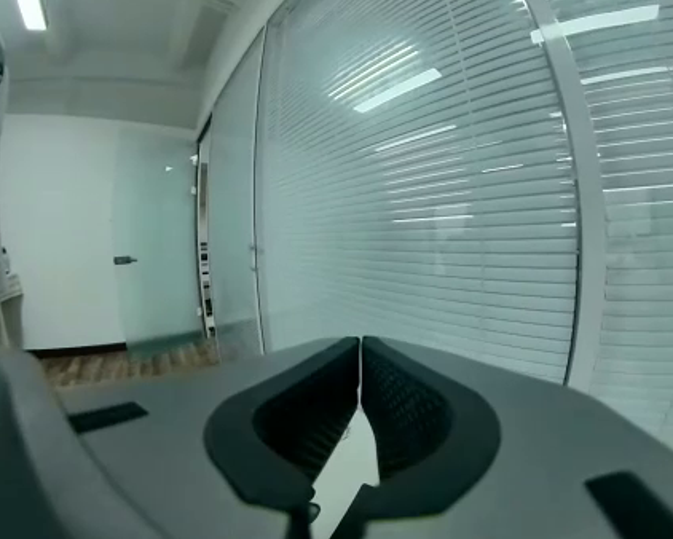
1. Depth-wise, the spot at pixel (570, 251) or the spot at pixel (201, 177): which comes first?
the spot at pixel (570, 251)
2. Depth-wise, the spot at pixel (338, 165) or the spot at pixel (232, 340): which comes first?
the spot at pixel (338, 165)
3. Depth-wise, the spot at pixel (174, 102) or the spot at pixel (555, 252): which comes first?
the spot at pixel (555, 252)
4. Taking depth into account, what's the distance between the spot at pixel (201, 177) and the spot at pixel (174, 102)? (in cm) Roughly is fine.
95 cm
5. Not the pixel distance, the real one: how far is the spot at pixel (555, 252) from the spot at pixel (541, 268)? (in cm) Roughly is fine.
3 cm
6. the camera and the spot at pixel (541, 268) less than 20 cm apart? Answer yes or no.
no
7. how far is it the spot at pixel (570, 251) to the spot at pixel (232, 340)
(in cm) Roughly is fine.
179 cm
